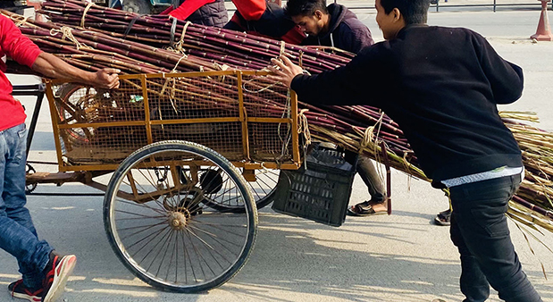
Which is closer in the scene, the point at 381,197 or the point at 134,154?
the point at 134,154

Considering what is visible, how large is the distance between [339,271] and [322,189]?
551 millimetres

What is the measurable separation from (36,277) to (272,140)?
132 cm

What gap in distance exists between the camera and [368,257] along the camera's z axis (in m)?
4.18

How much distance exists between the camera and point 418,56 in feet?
9.14

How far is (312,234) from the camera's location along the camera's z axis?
4522mm

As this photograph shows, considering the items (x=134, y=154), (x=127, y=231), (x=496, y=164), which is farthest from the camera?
(x=127, y=231)

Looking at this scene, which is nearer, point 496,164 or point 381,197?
point 496,164

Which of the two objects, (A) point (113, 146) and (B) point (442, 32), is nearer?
(B) point (442, 32)

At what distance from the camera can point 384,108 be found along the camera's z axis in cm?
300

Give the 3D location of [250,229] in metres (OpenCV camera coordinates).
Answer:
(-0.13, 0.38, 3.59)

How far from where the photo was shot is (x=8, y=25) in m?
3.50

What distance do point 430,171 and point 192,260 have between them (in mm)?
1759

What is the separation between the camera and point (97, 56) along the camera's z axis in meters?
3.73

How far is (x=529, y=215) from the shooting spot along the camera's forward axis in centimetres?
349

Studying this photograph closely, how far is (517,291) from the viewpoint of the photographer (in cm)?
278

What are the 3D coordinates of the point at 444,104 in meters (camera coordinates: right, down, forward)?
(0.64, -0.18, 2.79)

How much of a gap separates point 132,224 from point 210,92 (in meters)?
1.46

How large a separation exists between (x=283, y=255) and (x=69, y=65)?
159 centimetres

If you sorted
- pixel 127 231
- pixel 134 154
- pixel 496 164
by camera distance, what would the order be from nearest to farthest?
pixel 496 164
pixel 134 154
pixel 127 231

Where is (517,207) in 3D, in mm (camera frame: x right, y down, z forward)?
(1169, 274, 3547)

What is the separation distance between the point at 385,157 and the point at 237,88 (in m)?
0.82

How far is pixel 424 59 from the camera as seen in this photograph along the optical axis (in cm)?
279
